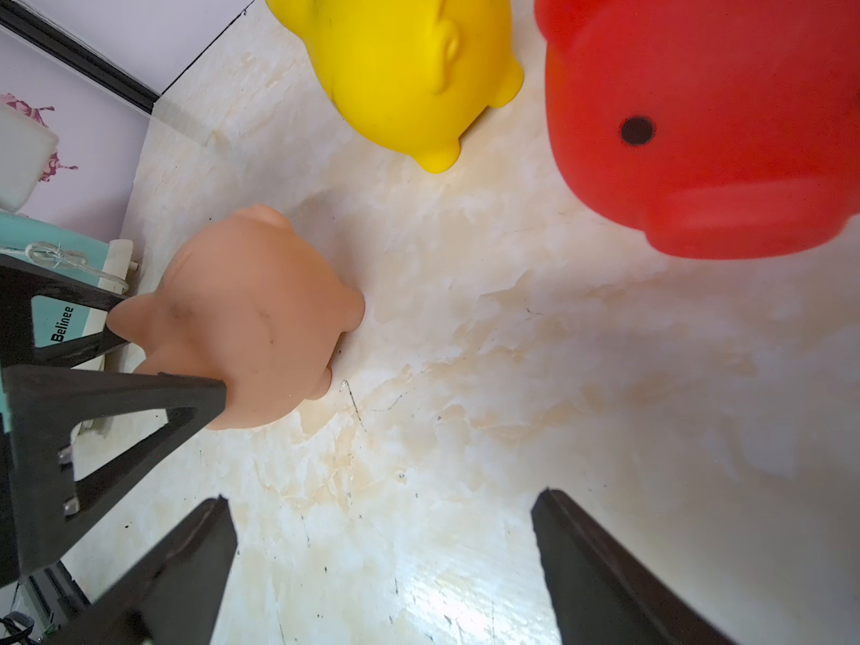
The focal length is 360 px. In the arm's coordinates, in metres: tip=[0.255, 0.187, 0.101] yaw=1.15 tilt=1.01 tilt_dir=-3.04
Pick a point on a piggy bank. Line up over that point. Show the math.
Piggy bank: pixel (731, 115)
Going straight down, the gripper lands at: (513, 493)
Gap right in the image ≈ 0.088 m
Gap up in the image ≈ 0.080 m
Image right, in the arm's axes = (cos(yaw), sin(yaw)) = (cos(1.15), sin(1.15)) = (0.408, 0.913)
Image up, in the arm's axes = (-sin(yaw), cos(yaw)) = (-0.913, 0.408)
Move = gap right × image right + gap up × image up = 0.088 × (0.408, 0.913) + 0.080 × (-0.913, 0.408) = (-0.037, 0.113) m
New position = tip + move = (0.255, 0.187) + (-0.037, 0.113) = (0.218, 0.300) m
Length of the move = √((-0.037)² + 0.113²) = 0.119 m
Already lined up (within 0.02 m)? 0.119 ≥ 0.02, so no
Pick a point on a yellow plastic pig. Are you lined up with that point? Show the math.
Yellow plastic pig: pixel (413, 63)
Going straight down, the gripper lands at: (513, 493)
Gap right in the image ≈ 0.005 m (measured parallel to the ground, though from here the point appears left of the landing spot)
Gap up in the image ≈ 0.165 m
Image right, in the arm's axes = (cos(yaw), sin(yaw)) = (cos(1.15), sin(1.15)) = (0.408, 0.913)
Image up, in the arm's axes = (-sin(yaw), cos(yaw)) = (-0.913, 0.408)
Move = gap right × image right + gap up × image up = 0.005 × (0.408, 0.913) + 0.165 × (-0.913, 0.408) = (-0.149, 0.072) m
New position = tip + move = (0.255, 0.187) + (-0.149, 0.072) = (0.106, 0.259) m
Length of the move = √((-0.149)² + 0.072²) = 0.165 m
Lined up (within 0.02 m)? 0.165 ≥ 0.02, so no
